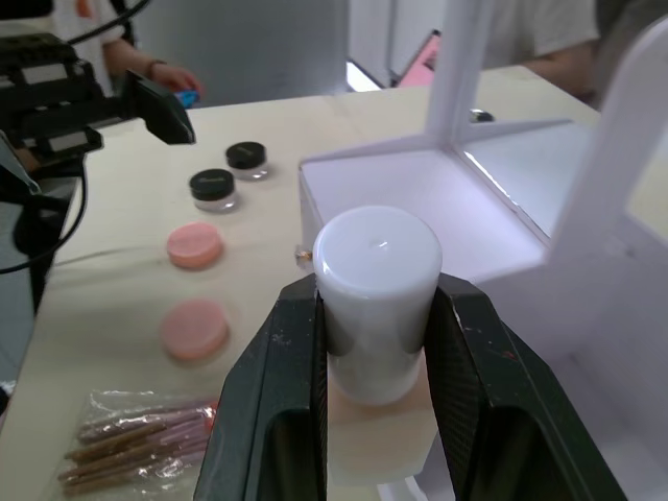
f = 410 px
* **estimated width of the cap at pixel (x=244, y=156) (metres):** 0.049
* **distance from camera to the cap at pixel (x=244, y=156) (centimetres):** 51.8
